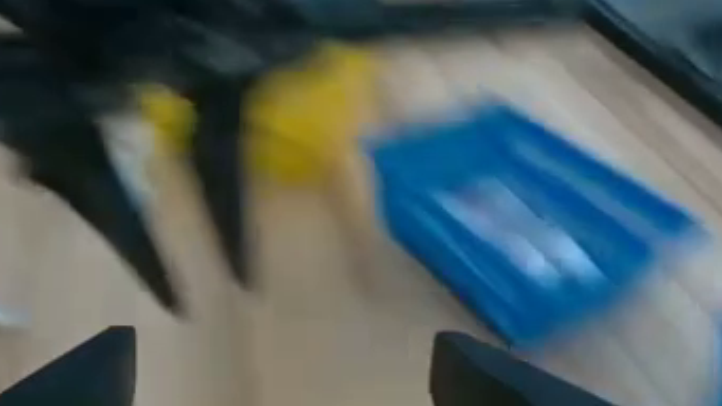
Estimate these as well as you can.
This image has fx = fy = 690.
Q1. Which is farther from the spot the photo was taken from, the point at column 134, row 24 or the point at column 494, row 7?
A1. point at column 494, row 7

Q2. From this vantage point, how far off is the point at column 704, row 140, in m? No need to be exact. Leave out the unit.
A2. 0.56

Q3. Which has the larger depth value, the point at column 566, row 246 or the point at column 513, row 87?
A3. point at column 513, row 87

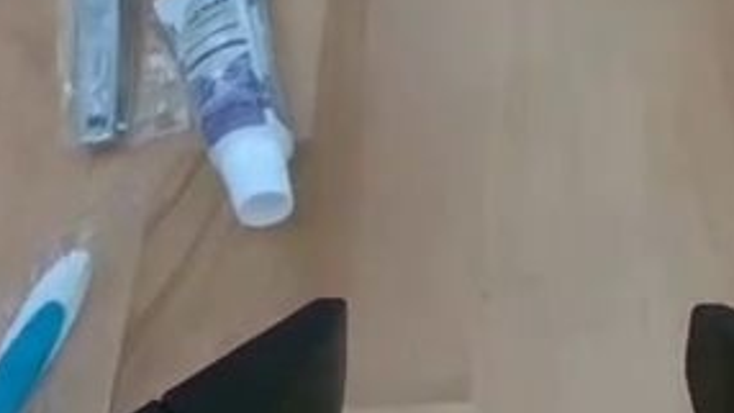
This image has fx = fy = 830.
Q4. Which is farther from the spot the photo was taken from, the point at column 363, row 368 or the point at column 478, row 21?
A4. point at column 478, row 21

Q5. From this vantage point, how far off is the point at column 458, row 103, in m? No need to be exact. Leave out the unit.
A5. 0.24

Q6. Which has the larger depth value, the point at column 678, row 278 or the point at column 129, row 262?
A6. point at column 129, row 262

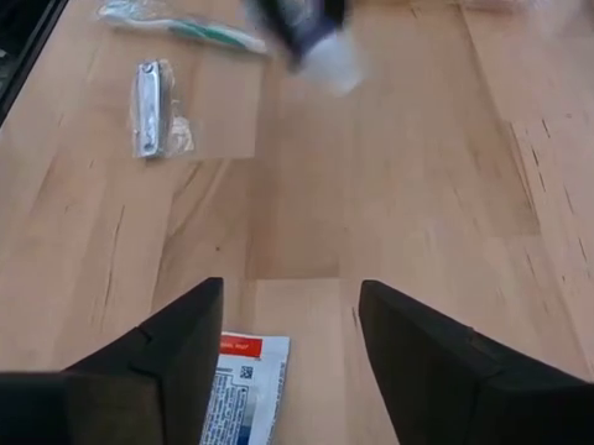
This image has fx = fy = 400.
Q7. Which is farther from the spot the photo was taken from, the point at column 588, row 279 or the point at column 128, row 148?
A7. point at column 128, row 148

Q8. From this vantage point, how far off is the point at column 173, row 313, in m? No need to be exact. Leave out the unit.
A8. 0.08

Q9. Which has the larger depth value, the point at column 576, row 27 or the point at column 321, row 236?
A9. point at column 576, row 27

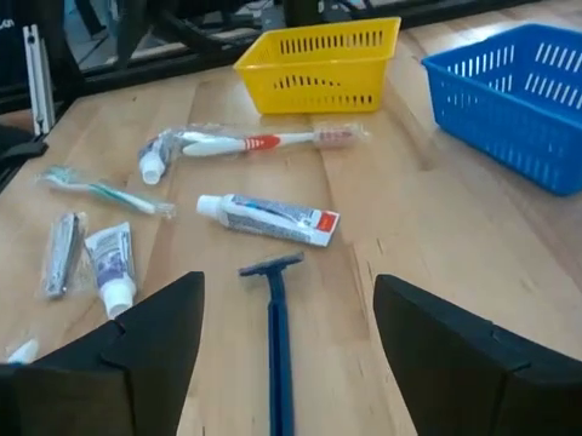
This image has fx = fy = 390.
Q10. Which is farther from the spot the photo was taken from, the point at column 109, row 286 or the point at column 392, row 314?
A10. point at column 109, row 286

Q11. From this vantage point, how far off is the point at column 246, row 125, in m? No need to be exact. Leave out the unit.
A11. 0.42

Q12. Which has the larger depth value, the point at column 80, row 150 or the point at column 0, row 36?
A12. point at column 0, row 36

